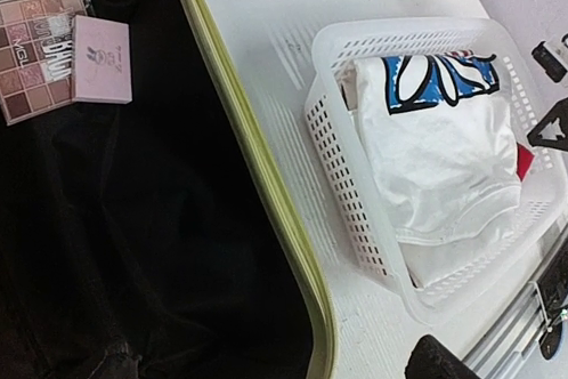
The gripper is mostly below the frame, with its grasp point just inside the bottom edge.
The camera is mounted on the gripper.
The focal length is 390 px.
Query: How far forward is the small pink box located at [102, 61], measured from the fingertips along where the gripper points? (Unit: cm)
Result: 23.7
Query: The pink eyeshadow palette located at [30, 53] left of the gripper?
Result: yep
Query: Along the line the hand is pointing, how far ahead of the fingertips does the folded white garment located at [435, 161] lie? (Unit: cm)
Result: 27.9
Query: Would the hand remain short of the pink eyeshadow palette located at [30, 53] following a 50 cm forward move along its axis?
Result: nope
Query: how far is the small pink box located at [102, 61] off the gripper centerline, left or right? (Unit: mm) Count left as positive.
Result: 142
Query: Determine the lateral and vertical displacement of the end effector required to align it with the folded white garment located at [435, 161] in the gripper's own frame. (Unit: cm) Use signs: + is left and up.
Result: [-16.3, -7.5]
